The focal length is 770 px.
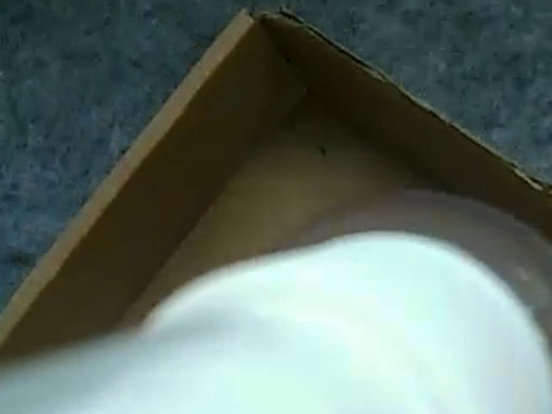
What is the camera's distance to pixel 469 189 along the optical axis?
0.650ft

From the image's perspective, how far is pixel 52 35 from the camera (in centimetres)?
26.8

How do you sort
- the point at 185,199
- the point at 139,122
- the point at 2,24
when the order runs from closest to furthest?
the point at 185,199, the point at 139,122, the point at 2,24

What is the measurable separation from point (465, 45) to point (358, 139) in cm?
4.1

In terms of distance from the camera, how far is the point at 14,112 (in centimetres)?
26.5

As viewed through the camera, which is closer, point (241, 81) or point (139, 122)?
point (241, 81)

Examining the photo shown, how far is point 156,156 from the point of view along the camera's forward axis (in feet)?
0.664

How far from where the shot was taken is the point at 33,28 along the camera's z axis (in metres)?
0.271

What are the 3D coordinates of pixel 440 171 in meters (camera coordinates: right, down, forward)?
(0.043, -0.009, 0.203)

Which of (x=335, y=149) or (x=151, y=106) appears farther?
(x=151, y=106)

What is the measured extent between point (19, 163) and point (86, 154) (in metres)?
0.023

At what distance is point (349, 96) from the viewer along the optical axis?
8.22 inches

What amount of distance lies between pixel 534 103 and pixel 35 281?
0.463 ft

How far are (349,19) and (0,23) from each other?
12.1cm

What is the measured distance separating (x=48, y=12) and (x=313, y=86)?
0.336ft

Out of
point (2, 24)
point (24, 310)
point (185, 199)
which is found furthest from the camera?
point (2, 24)

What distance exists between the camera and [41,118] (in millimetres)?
261

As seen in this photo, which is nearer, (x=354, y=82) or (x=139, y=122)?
(x=354, y=82)

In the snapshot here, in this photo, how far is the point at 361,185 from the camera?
0.723 ft

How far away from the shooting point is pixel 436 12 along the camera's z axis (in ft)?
0.751

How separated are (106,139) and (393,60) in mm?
93

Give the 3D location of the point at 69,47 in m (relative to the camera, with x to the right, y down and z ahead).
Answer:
(-0.067, -0.052, 0.265)

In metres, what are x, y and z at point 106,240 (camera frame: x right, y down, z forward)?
(-0.044, 0.009, 0.206)
